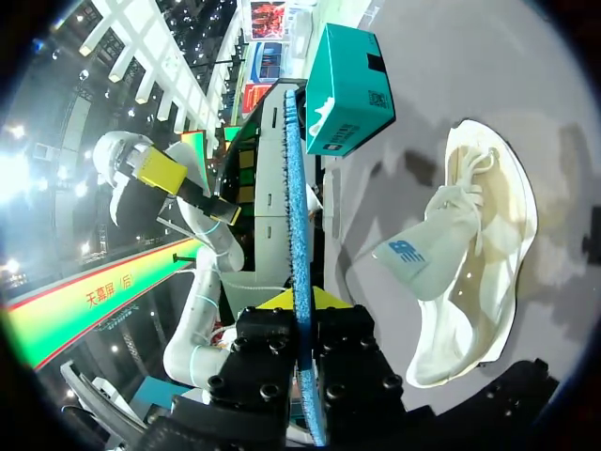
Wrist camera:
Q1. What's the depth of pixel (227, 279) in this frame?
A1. Approximately 2.61 m

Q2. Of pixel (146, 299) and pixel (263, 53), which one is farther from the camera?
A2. Pixel (263, 53)

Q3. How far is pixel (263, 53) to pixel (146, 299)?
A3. Approximately 9.41 m

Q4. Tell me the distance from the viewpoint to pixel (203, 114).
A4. Approximately 6.35 m

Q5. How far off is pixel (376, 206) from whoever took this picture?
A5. Approximately 0.47 m

